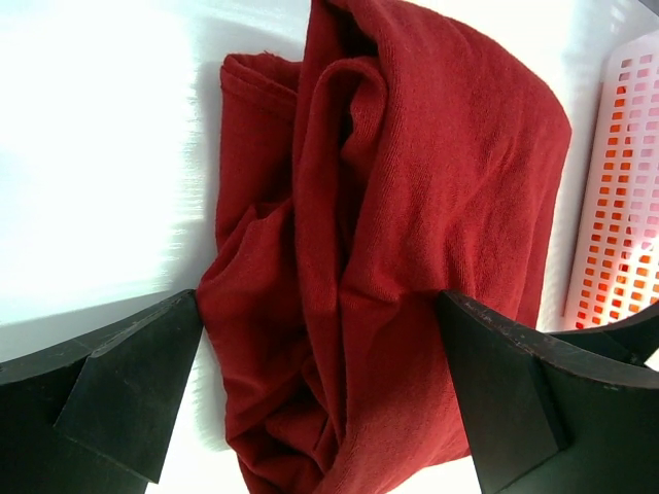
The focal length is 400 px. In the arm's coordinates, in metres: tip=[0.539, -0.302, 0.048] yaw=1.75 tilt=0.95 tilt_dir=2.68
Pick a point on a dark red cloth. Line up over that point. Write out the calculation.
Dark red cloth: at (392, 162)
Going straight down, the gripper lands at: (316, 296)
Gap right in the picture ≈ -0.003 m
Gap up in the picture ≈ 0.047 m
Picture right, in the arm's axes = (cos(yaw), sin(yaw)) = (cos(1.75), sin(1.75)) = (-0.178, 0.984)
Picture up, in the arm's axes = (-sin(yaw), cos(yaw)) = (-0.984, -0.178)
Move = gap right × picture right + gap up × picture up = -0.003 × (-0.178, 0.984) + 0.047 × (-0.984, -0.178) = (-0.046, -0.011) m
Goal = tip + move = (0.539, -0.302) + (-0.046, -0.011) = (0.493, -0.313) m
Distance to move = √((-0.046)² + (-0.011)²) = 0.047 m
Lined up to begin with (within 0.02 m)? 0.047 ≥ 0.02, so no
